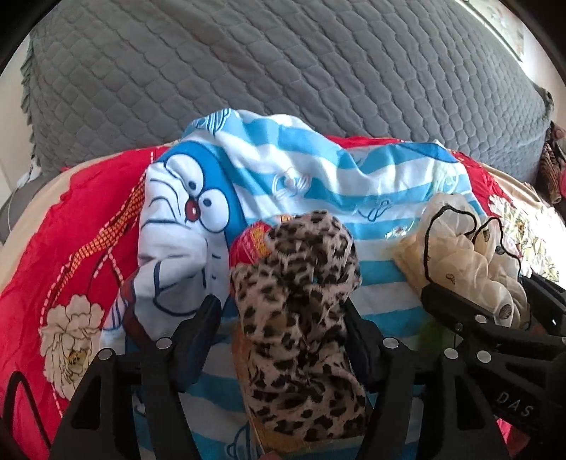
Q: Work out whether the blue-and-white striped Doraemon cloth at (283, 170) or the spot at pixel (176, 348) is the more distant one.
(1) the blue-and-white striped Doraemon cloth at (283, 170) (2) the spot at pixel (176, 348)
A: 1
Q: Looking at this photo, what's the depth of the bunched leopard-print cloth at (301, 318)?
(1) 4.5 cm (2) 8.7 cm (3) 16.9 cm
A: 2
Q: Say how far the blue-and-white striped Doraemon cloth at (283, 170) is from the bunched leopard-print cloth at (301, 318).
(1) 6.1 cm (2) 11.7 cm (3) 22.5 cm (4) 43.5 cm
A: 2
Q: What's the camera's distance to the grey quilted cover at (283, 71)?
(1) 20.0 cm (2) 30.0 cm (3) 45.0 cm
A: 2
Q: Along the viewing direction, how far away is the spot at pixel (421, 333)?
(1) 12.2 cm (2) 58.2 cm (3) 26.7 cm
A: 1
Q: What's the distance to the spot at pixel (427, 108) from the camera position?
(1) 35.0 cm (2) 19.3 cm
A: 1
